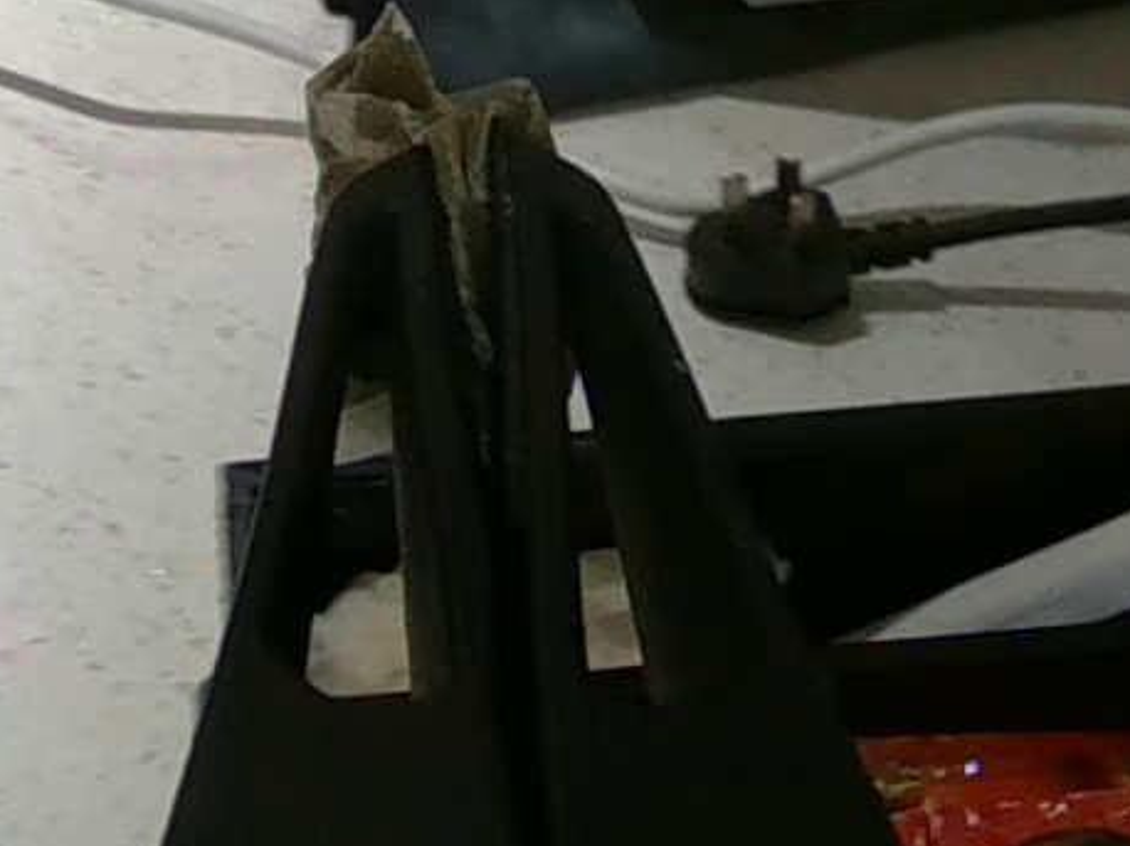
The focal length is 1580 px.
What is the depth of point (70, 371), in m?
0.37
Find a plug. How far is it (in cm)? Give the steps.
Position in the image: (766, 247)
Edges: (687, 240), (849, 240)
Size in the image = 849 - 687 = 162 px
True size: about 3.8 cm
Distance = focal length * true size / size in the image = 1580 * 3.8 / 162 = 37.1 cm
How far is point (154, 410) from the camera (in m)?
0.36
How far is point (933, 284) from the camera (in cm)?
39.2
